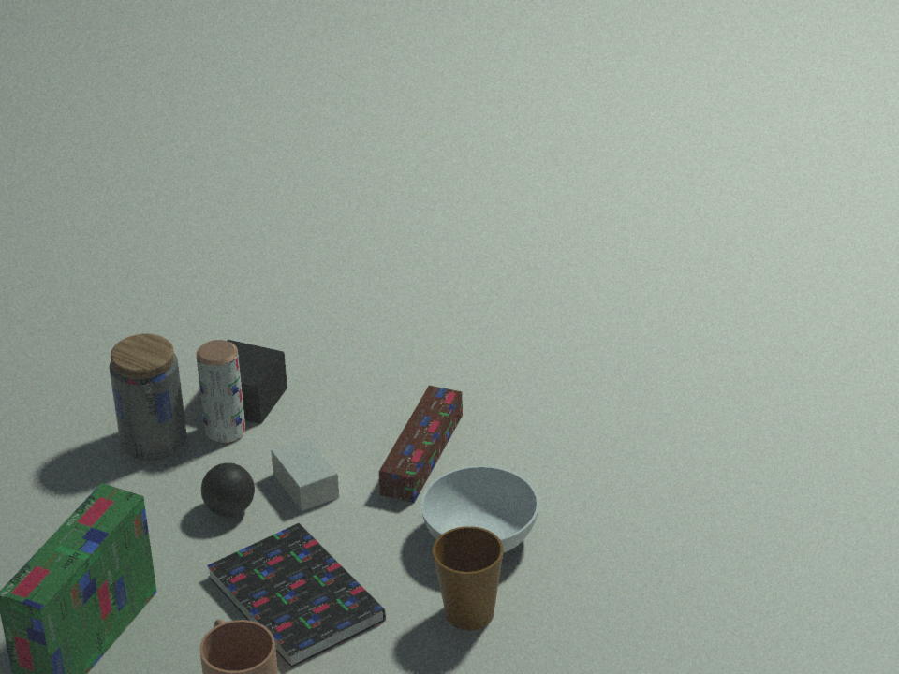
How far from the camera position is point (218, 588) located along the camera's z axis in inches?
106.91

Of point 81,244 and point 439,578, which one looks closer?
point 439,578

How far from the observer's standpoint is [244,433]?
2952 millimetres

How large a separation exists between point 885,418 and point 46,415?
1102 millimetres

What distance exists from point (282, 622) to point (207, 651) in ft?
0.47

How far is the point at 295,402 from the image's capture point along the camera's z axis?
118.18 inches

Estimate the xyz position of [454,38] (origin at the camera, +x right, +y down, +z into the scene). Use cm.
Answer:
(0.9, -49.9, 378.4)

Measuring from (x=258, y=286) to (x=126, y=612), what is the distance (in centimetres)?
69.7

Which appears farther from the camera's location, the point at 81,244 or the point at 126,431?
the point at 81,244

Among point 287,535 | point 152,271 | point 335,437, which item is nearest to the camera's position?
point 287,535

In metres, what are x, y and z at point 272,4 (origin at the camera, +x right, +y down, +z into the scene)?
(-0.306, -0.574, 3.898)

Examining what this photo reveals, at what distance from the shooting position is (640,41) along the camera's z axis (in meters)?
3.76

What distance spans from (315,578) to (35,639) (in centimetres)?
35.8

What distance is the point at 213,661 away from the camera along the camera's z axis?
254.0cm

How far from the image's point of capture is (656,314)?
10.308 feet

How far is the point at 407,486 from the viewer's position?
2.82 meters

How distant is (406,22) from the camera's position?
3832mm
